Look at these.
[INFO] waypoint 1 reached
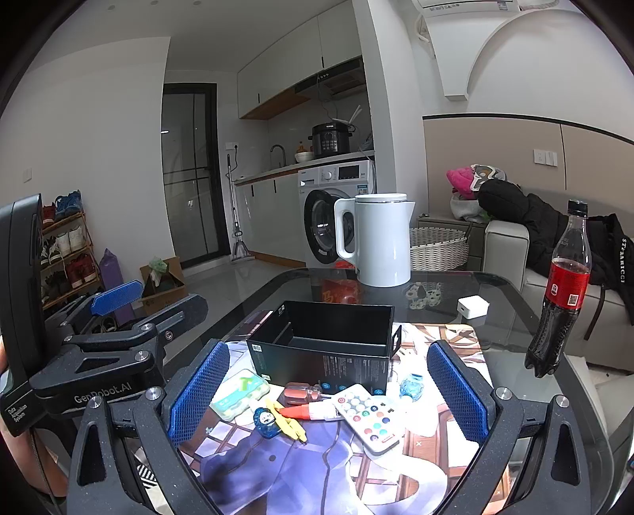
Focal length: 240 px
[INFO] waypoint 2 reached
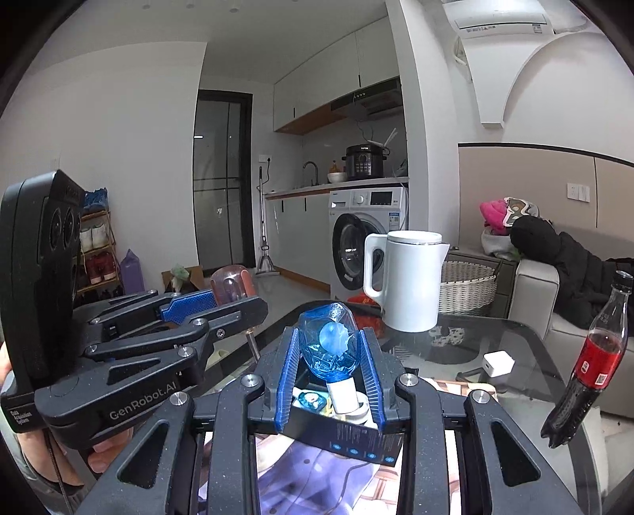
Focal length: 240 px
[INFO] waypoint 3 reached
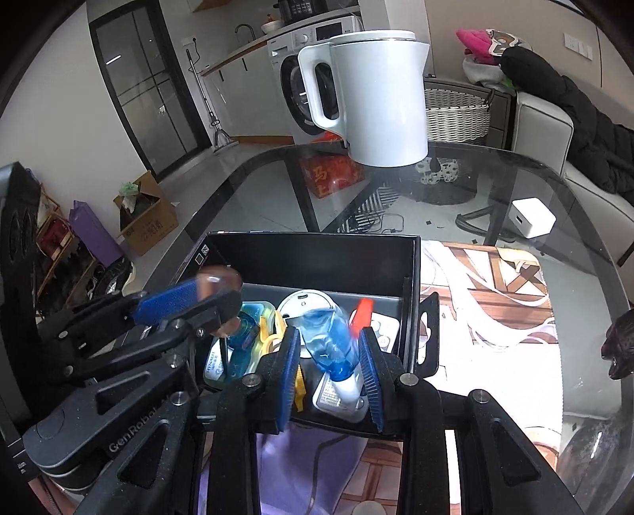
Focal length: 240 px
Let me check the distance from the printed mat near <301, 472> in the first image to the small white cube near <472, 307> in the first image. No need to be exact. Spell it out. forty-one centimetres
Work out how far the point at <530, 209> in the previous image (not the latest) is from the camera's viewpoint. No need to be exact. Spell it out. one hundred centimetres
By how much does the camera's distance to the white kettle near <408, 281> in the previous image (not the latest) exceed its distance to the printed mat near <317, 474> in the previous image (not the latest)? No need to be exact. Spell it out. thirty-two centimetres
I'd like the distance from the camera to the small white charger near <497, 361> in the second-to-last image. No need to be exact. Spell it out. thirty-five centimetres
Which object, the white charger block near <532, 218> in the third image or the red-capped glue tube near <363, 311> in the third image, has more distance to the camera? the white charger block
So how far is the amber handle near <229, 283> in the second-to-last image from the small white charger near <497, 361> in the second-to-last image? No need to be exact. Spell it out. forty-six centimetres
